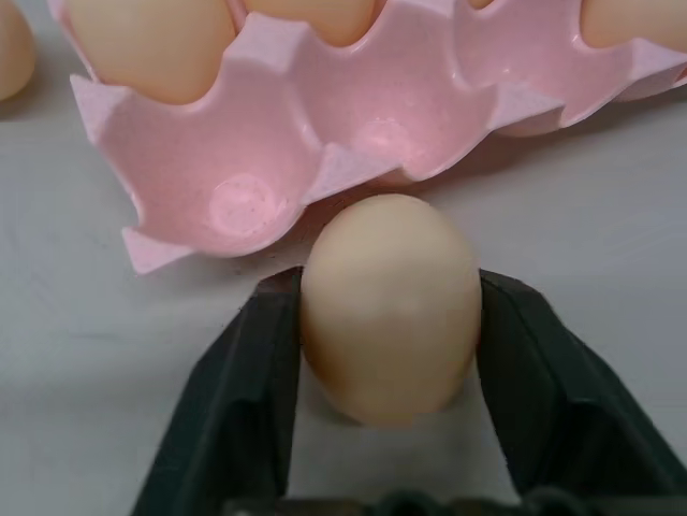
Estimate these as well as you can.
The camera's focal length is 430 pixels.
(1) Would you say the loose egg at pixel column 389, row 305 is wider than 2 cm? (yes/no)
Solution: yes
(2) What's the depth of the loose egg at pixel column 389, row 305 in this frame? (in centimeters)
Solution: around 8 cm
